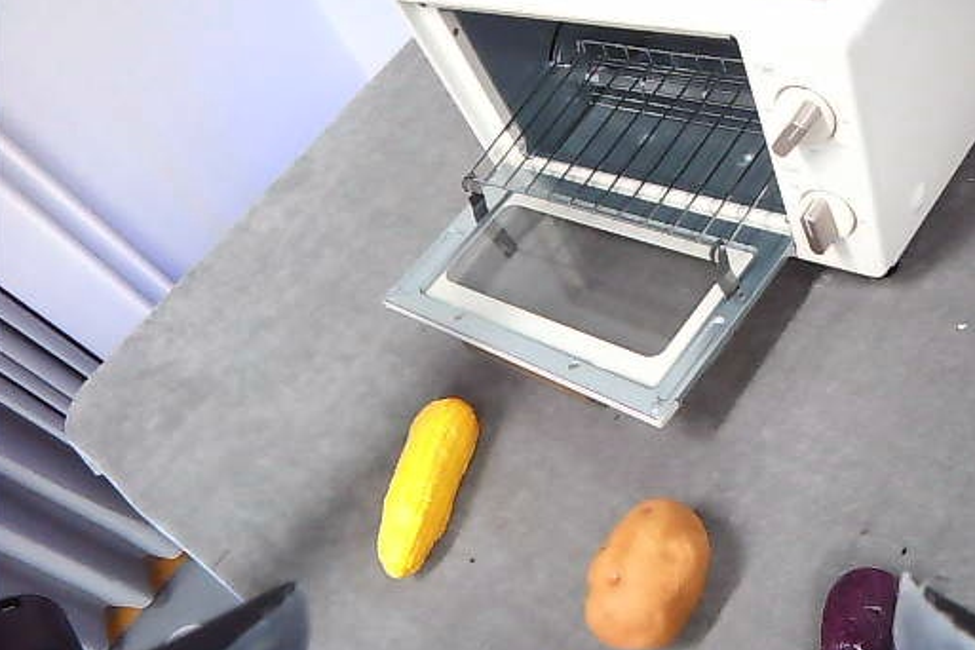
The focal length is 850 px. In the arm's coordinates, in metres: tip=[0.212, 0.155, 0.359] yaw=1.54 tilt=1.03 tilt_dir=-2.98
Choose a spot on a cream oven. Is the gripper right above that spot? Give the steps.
Cream oven: at (827, 97)
Going straight down, the gripper lands: below the image
Gap right in the image ~ 0.064 m
Gap up in the image ~ 0.344 m
Image right, in the arm's axes = (cos(yaw), sin(yaw)) = (cos(1.54), sin(1.54)) = (0.031, 1.000)
Image up, in the arm's axes = (-sin(yaw), cos(yaw)) = (-1.000, 0.031)
Move = gap right * image right + gap up * image up = 0.064 * (0.031, 1.000) + 0.344 * (-1.000, 0.031) = (-0.342, 0.075) m
Goal = tip + move = (0.212, 0.155) + (-0.342, 0.075) = (-0.130, 0.230) m
Distance to move = sqrt((-0.342)**2 + 0.075**2) = 0.350 m
Lined up (within 0.02 m)? 0.350 >= 0.02, so no
